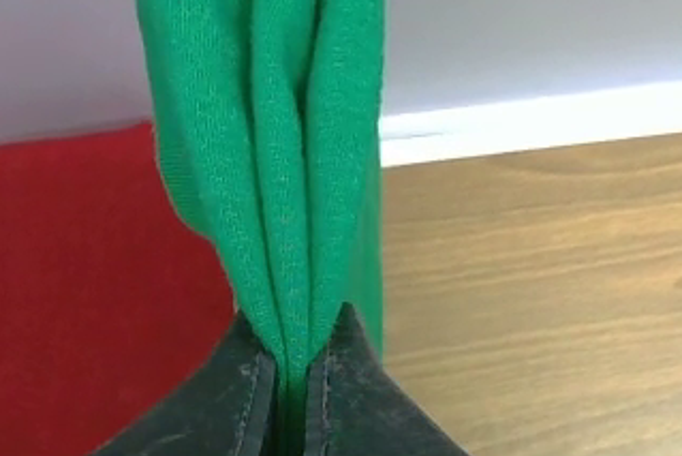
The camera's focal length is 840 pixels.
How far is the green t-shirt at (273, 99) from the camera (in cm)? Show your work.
True size ≈ 3.6 cm
Edge pixels: (152, 99), (381, 99)
Size in the image = 381 - 152 = 229 px
Distance = focal length * true size / size in the image = 840 * 3.6 / 229 = 13.2 cm
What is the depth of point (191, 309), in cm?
31.0
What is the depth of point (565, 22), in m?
0.316
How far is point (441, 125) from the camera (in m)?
0.382
